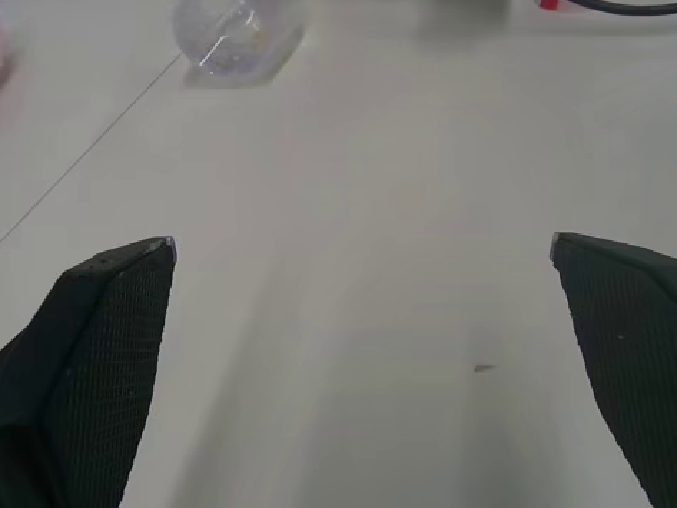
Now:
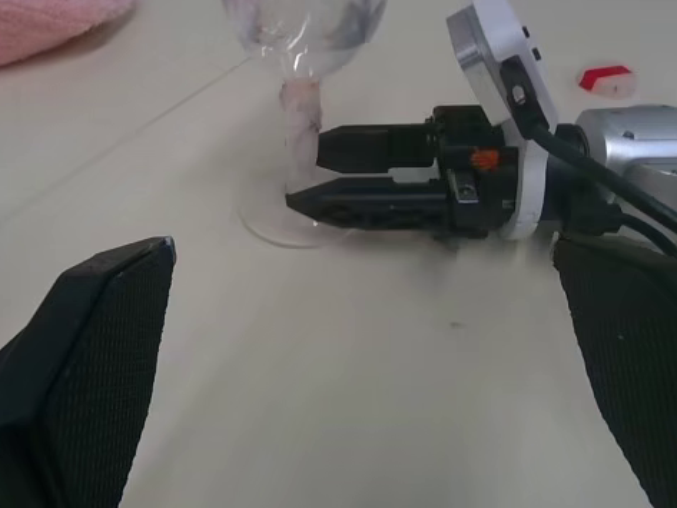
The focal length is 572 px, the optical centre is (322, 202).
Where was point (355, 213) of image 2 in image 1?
moved
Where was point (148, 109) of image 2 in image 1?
[38, 180]
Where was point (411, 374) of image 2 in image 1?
[442, 465]
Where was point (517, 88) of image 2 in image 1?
moved
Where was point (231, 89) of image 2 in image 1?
[134, 127]
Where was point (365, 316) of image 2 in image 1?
[359, 392]
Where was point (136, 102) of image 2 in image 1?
[23, 175]
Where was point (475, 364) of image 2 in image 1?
[527, 421]
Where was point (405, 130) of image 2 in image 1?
moved
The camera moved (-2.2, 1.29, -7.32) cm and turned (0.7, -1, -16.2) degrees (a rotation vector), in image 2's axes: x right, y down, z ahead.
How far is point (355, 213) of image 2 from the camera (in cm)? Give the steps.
In image 1: it moved, so can't triangulate
Depth by eye ≈ 25.6 cm
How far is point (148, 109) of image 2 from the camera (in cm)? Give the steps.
In image 1: (38, 180)
Lens distortion: small
Without the rotation = (38, 180) rotated by (-0.7, 1, 16.2) degrees = (67, 111)
Parallax in x = 67 - 148 = -81 px
Pixels from centre = 67 - 322 = -255 px
Depth = (focal length * move right - pixels from centre * move ahead) / parallax = (572 * (-2.2) - (-255) * (-7.32)) / (-81) = (-1258.4 - 1866.6) / (-81) = -3125 / (-81) = 38.6 cm
